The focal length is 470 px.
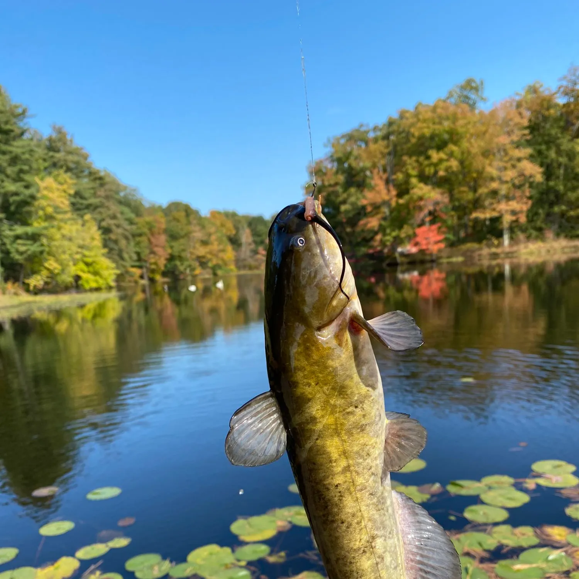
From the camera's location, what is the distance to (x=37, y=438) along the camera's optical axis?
23.2 feet

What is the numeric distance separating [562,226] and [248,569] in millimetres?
45519

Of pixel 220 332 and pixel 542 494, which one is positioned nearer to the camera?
pixel 542 494

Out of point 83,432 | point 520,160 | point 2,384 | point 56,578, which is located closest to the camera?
point 56,578

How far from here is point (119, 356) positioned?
12859 millimetres

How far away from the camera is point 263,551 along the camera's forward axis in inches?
147

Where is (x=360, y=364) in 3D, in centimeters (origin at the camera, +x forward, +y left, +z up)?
(148, -22, -24)

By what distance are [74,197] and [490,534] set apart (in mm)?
51981

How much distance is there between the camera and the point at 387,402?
6984 mm

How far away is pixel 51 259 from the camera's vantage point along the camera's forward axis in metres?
35.8

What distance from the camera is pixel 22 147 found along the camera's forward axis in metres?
32.2

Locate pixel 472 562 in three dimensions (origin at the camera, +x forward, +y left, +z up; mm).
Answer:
(3322, -1298, -1935)

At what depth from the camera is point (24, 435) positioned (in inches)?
287

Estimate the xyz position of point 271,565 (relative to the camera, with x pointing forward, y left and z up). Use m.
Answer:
(3.60, 0.14, -2.12)

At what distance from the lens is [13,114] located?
32875 millimetres

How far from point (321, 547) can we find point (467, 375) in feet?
23.2

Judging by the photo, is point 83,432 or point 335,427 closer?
point 335,427

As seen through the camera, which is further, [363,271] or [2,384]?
[363,271]

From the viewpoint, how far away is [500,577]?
312cm

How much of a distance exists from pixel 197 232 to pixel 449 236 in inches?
1518

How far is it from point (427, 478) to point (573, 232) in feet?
140

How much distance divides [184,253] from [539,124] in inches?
1806

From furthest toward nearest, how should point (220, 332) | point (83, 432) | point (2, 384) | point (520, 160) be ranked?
point (520, 160)
point (220, 332)
point (2, 384)
point (83, 432)
